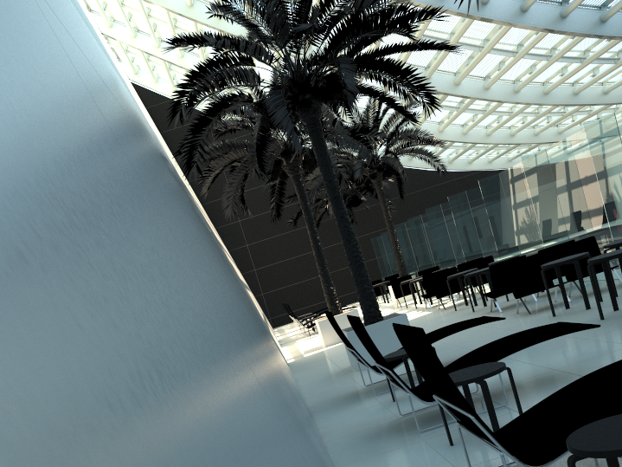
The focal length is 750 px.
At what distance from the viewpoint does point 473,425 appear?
445 cm

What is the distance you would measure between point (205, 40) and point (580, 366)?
7.06 metres

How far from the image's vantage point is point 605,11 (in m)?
19.1

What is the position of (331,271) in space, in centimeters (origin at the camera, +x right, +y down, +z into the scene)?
(101, 186, 3728)

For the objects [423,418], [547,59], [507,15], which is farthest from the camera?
[547,59]

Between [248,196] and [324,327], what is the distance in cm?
2004

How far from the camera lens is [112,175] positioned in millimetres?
2049

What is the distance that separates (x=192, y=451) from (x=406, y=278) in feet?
77.7

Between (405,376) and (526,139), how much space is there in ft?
77.1

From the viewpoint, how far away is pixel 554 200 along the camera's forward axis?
15.2m

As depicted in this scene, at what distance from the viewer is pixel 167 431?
870 mm

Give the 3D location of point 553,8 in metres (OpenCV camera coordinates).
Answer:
(5.66, -5.14, 19.31)

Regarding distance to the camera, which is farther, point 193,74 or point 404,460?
point 193,74

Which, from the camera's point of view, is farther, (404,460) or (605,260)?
(605,260)

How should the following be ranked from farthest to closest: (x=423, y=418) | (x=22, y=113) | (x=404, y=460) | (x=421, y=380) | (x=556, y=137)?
(x=556, y=137), (x=421, y=380), (x=423, y=418), (x=404, y=460), (x=22, y=113)

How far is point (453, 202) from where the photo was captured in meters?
20.9

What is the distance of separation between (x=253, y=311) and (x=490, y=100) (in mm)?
16810

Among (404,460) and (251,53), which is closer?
(404,460)

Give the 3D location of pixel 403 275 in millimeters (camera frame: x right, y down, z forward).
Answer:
(3135, 1415, 25914)

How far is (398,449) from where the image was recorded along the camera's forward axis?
20.3 feet

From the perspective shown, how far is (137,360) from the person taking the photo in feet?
3.11

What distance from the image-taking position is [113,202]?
1.72 meters

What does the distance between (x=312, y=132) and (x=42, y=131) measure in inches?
453
